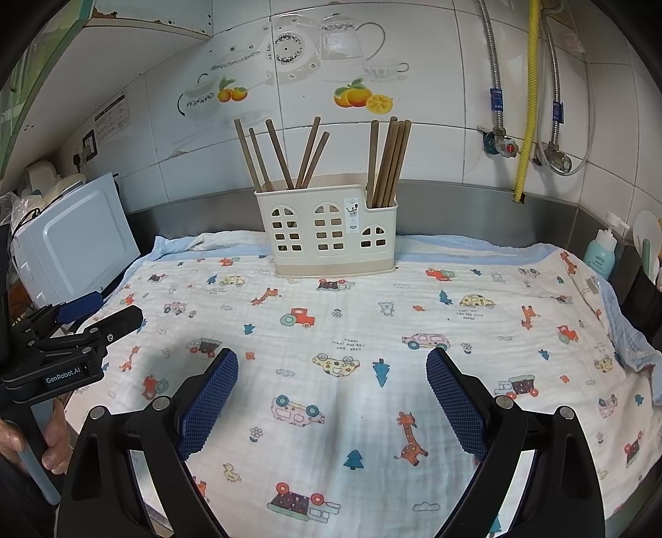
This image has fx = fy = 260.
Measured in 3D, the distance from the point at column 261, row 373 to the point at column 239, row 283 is 0.187 meters.
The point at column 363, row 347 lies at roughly 0.278 meters from the camera.
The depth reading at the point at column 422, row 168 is 0.411 meters.
